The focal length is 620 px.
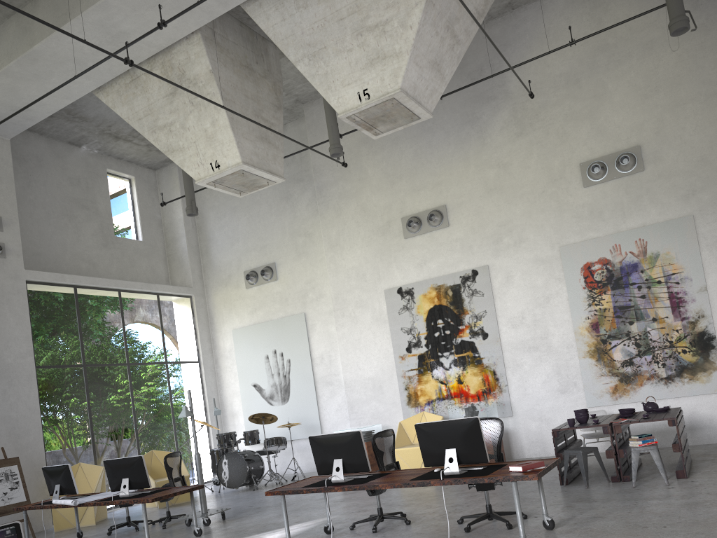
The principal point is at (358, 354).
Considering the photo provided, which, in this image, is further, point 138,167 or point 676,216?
point 138,167

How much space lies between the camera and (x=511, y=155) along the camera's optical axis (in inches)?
470

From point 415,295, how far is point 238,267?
5.39 metres

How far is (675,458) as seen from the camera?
9423mm

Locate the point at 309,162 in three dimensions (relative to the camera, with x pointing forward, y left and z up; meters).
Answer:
(14.85, 1.19, 4.65)

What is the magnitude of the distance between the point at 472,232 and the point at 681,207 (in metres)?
3.73

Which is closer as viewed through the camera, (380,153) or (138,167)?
(380,153)

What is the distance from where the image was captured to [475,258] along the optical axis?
12.3 m

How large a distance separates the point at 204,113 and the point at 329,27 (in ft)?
8.69

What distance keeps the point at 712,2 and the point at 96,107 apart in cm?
1186

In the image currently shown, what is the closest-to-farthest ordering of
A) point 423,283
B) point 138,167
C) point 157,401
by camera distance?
1. point 423,283
2. point 138,167
3. point 157,401

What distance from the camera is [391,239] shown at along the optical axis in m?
13.3

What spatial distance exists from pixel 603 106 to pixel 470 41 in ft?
9.84

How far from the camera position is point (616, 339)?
11006 mm

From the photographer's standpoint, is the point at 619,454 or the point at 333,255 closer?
the point at 619,454

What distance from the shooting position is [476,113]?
12.3 meters

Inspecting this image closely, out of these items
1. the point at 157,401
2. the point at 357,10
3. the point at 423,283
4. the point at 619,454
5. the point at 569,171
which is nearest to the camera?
the point at 619,454

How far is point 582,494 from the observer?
25.6 ft

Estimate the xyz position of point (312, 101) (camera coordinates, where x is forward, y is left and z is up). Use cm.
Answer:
(1424, 106, 585)

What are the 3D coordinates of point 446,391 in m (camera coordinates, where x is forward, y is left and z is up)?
(12.65, -1.81, -0.75)

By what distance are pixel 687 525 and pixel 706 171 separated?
277 inches

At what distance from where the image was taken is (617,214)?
36.1 ft

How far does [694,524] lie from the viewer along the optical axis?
5.76 m
